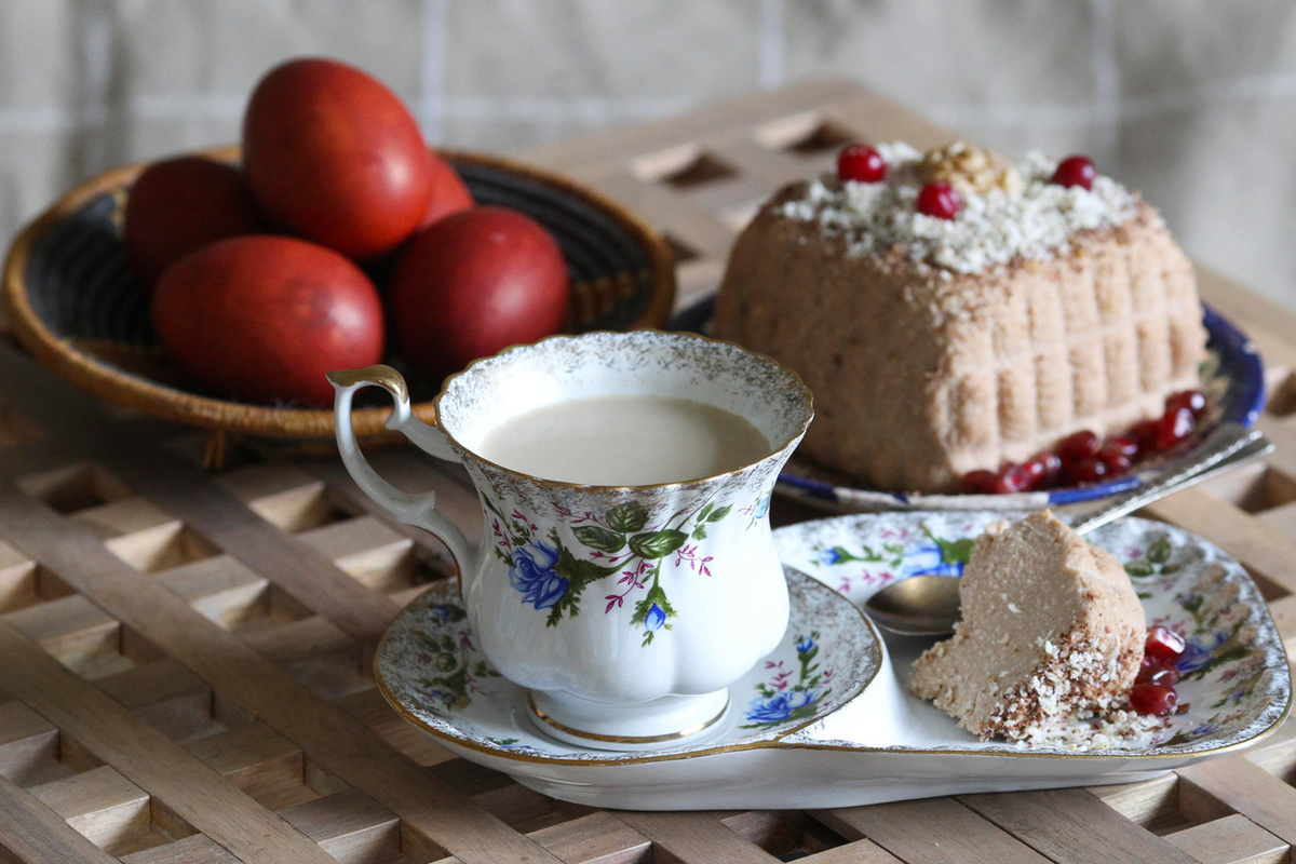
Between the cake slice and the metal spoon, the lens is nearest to the cake slice.
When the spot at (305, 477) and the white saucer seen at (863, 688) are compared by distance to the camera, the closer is the white saucer seen at (863, 688).
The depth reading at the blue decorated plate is 0.695 metres.
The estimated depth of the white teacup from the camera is 0.491 metres.
